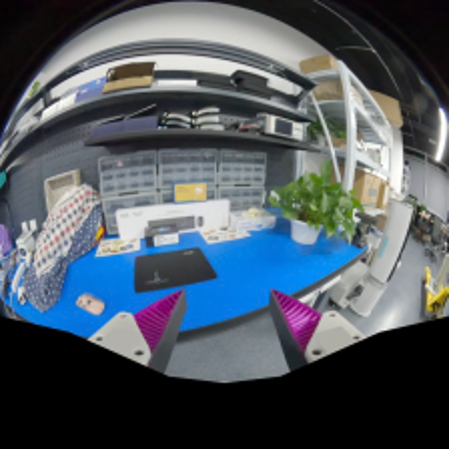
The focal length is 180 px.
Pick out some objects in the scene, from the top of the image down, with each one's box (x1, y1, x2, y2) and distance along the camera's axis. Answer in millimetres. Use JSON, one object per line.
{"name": "green potted plant", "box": [307, 116, 347, 146], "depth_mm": 992}
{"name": "clear plastic box", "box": [98, 150, 156, 196], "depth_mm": 678}
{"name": "clear plastic box", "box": [158, 150, 218, 190], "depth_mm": 803}
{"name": "clear plastic box", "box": [218, 150, 267, 184], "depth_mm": 876}
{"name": "green potted plant", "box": [269, 160, 365, 245], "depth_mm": 641}
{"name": "brown cardboard box", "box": [339, 166, 383, 208], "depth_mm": 971}
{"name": "yellow box", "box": [174, 182, 206, 202], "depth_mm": 769}
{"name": "clear plastic box", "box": [158, 184, 216, 204], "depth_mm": 869}
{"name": "clear plastic box", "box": [218, 186, 265, 210], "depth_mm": 952}
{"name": "clear plastic box", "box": [102, 190, 158, 235], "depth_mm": 695}
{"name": "black mouse pad", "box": [134, 249, 216, 293], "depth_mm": 578}

